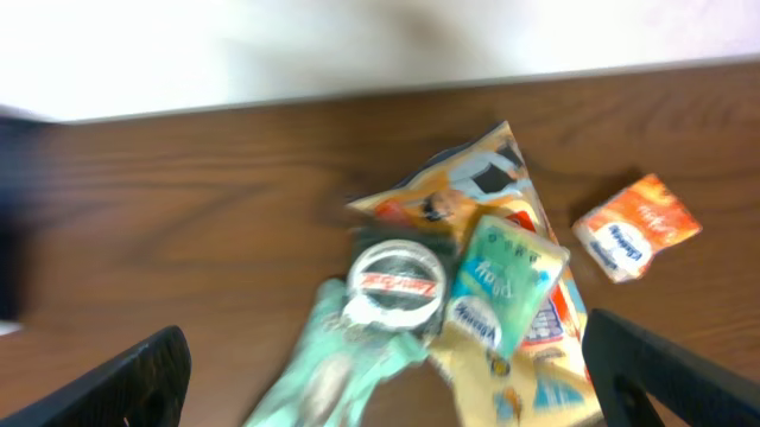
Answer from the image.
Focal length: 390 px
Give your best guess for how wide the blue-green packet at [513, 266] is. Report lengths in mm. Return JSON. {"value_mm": 48}
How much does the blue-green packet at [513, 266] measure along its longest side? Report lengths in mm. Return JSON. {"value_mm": 72}
